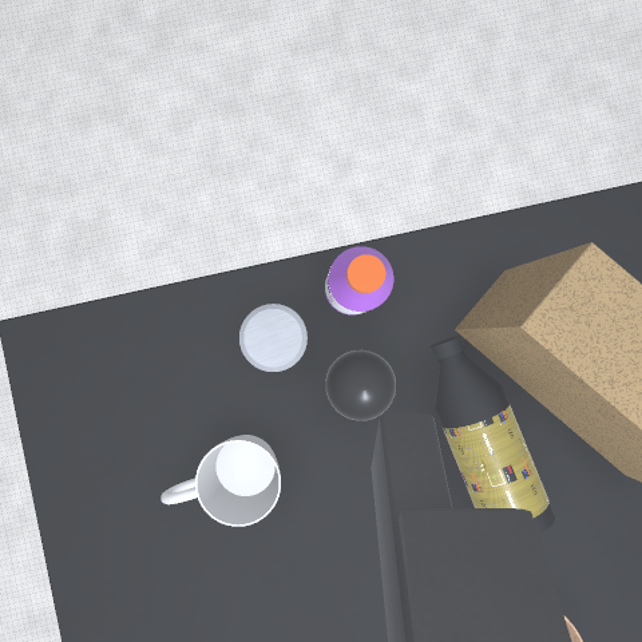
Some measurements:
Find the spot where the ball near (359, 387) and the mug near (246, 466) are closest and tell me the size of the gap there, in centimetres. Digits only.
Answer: 7.0
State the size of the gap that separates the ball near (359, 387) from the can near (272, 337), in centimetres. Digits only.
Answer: 3.0
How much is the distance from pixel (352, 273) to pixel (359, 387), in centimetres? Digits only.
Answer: 11.3
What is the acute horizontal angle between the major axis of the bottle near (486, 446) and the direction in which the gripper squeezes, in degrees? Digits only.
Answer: 68
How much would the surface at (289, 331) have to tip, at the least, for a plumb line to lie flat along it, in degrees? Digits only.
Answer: 90
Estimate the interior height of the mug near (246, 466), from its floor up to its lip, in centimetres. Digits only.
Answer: 6.3
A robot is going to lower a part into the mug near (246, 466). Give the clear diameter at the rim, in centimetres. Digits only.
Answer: 7.2
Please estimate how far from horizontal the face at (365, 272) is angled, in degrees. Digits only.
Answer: 0
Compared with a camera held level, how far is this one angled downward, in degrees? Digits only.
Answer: 88
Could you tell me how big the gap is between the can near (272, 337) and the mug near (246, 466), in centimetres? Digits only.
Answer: 6.8
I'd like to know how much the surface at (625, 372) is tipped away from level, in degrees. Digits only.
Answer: 0
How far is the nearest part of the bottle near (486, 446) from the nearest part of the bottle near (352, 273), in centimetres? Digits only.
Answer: 6.5
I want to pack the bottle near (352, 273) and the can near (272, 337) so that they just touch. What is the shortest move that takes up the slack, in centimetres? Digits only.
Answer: 3.4
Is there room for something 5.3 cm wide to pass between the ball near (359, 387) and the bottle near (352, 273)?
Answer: no
